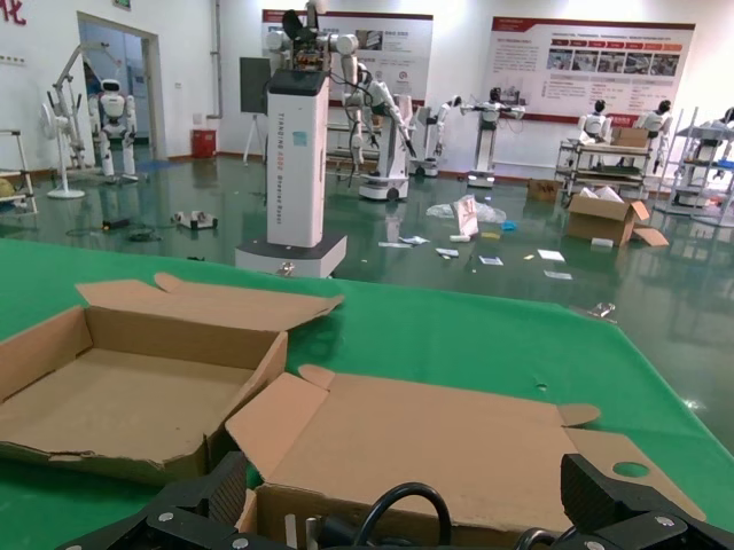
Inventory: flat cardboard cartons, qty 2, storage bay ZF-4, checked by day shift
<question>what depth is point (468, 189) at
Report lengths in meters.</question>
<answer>6.08 m.</answer>
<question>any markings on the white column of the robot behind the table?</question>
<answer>Yes, it has dark lettering running vertically and a small blue-green patch.</answer>
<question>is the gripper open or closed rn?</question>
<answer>Open, fingers wide apart</answer>
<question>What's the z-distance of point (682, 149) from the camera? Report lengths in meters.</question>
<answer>5.48 m.</answer>
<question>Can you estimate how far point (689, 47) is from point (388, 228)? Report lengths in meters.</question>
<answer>4.78 m.</answer>
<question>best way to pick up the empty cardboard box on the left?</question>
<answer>Grip it by a side wall and lift gently so the thin cardboard doesn't bend or crush.</answer>
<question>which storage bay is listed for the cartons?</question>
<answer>Bay ZF-4</answer>
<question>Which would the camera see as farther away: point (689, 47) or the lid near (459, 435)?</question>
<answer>Point (689, 47).</answer>
